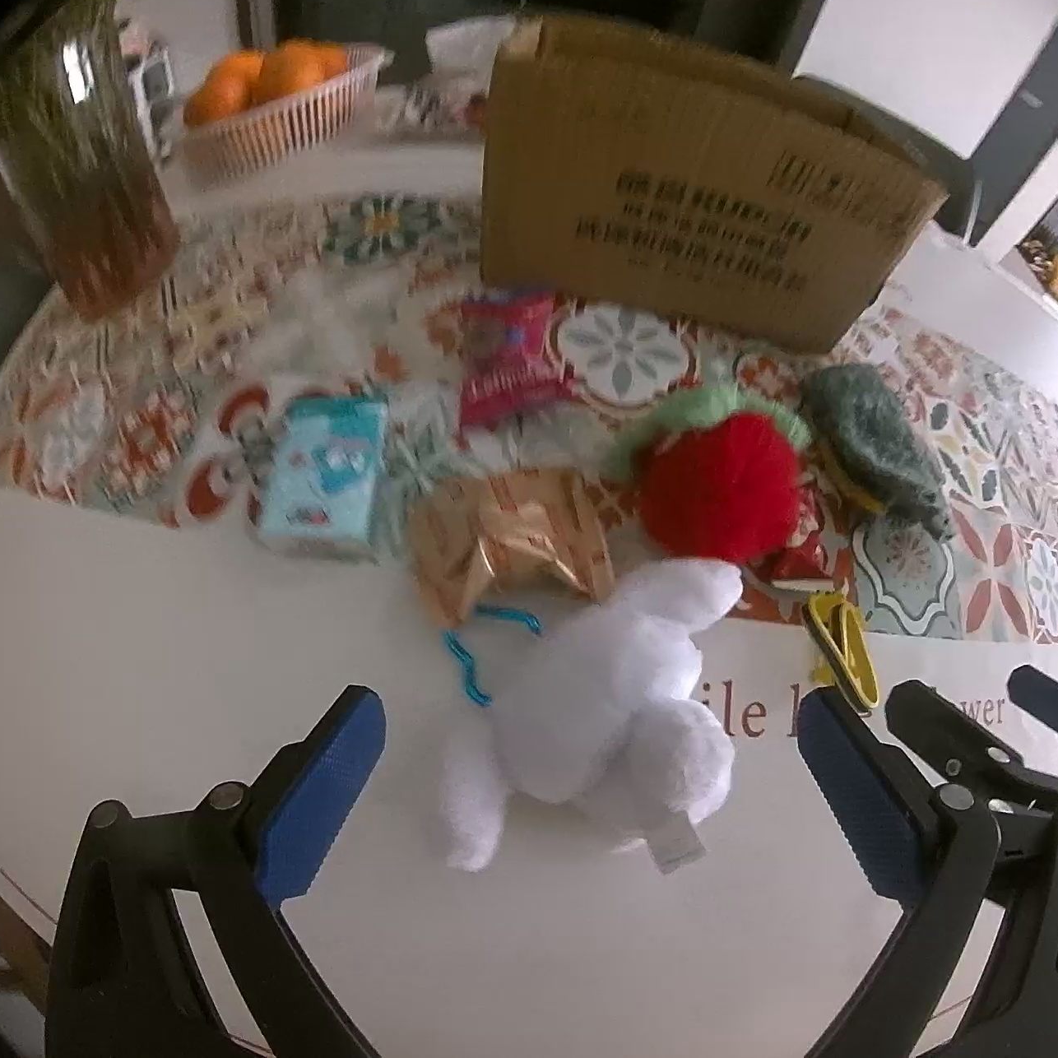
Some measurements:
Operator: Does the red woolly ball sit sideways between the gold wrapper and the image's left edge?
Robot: no
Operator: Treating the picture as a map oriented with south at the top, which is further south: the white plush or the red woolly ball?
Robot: the red woolly ball
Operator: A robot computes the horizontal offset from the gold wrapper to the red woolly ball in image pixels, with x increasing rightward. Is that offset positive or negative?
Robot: positive
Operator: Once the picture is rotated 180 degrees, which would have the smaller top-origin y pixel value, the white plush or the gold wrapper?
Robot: the white plush
